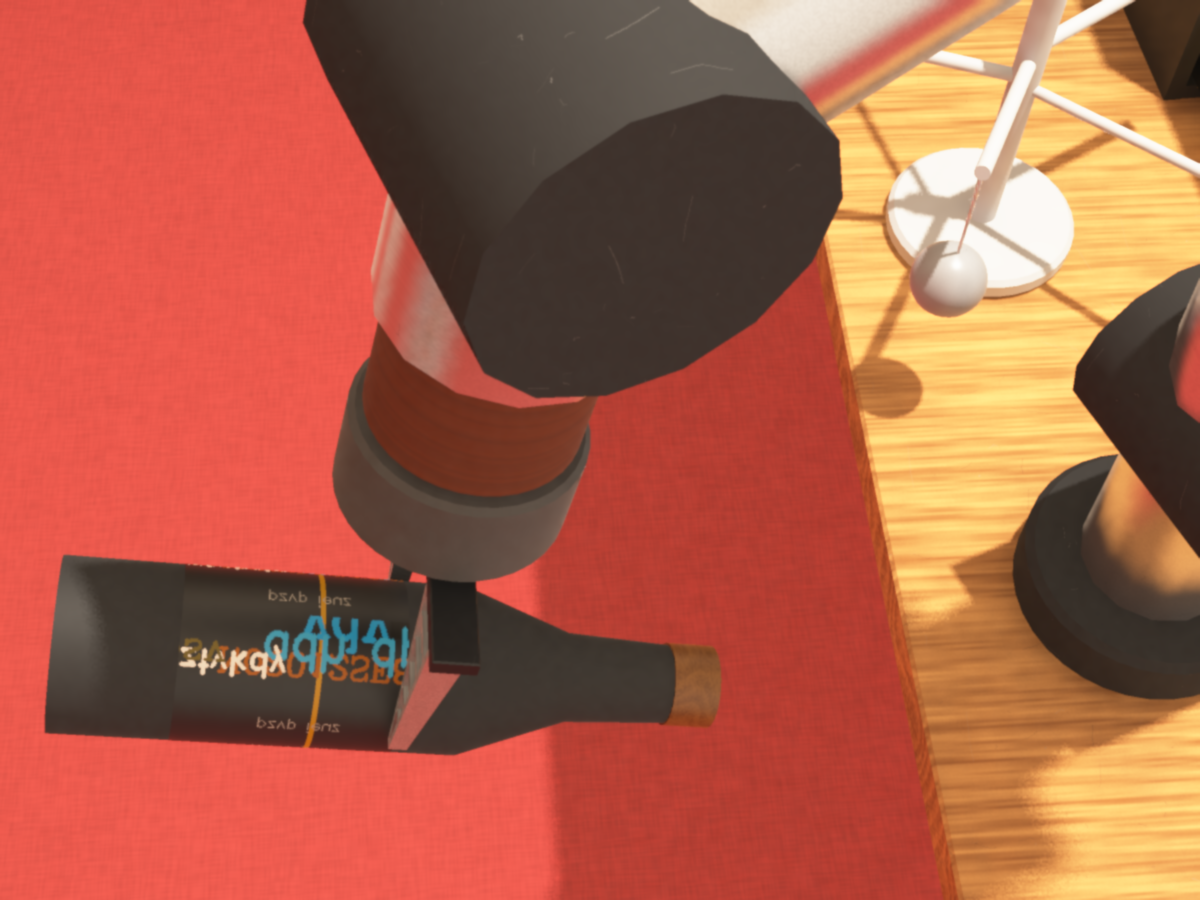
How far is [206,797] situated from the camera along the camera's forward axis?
160.6 cm

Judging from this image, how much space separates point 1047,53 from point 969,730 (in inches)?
13.96

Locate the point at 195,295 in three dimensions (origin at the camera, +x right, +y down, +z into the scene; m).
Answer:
(-0.440, -0.168, 1.934)

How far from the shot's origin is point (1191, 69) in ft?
3.610

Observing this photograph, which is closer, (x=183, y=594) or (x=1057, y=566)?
(x=183, y=594)

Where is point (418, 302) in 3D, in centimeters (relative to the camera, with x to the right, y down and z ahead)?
(-4.6, -3.8, 45.2)

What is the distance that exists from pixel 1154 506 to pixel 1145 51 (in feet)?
1.466

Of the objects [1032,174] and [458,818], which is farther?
[458,818]

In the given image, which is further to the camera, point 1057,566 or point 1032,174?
point 1032,174

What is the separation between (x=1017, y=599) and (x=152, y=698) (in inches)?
19.09

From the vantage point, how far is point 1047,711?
87.4cm

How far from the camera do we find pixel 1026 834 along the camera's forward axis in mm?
837

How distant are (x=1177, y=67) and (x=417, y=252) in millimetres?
789

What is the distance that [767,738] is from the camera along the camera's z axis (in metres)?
1.661

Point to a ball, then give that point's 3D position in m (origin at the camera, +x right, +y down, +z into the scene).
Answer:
(948, 279), at (0.175, -0.086, 0.892)

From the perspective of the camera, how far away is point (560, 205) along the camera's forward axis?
0.382 m

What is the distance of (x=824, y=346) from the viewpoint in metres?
1.928

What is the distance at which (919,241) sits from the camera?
1.026m
